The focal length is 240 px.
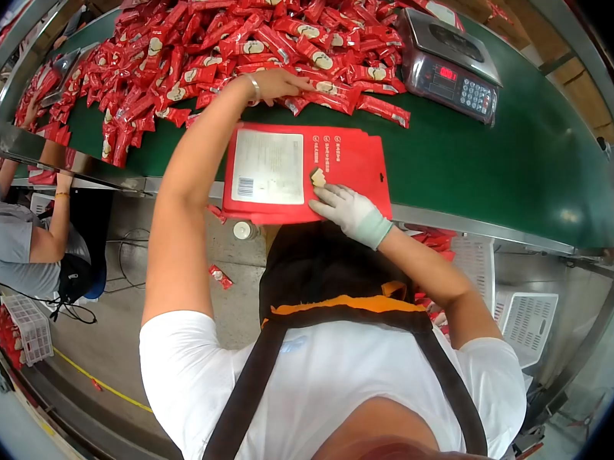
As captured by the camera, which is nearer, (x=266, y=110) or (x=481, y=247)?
(x=266, y=110)

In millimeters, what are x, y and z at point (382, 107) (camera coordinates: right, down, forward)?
(185, -295, 493)

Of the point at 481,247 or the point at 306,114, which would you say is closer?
the point at 306,114

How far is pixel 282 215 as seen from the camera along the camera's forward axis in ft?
1.525

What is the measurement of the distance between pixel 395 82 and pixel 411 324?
574 millimetres

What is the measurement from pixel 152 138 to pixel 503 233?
103.2 centimetres

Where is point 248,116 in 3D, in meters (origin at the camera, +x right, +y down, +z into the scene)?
(-0.135, -0.270, 0.503)

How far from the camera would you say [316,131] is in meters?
0.496

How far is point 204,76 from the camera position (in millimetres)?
425

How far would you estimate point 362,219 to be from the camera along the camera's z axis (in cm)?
40.5

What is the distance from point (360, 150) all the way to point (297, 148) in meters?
0.140

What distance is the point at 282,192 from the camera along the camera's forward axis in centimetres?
47.3

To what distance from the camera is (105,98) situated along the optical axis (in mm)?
460

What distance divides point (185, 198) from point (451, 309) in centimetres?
46.3

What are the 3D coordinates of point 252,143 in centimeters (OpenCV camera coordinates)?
(-11.4, -18.2, 46.4)

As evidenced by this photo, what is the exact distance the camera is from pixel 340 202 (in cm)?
42.7

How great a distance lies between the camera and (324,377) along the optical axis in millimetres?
191

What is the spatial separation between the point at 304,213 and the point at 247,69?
35.8 centimetres

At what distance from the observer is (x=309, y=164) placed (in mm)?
497

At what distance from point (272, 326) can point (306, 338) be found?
4.4cm
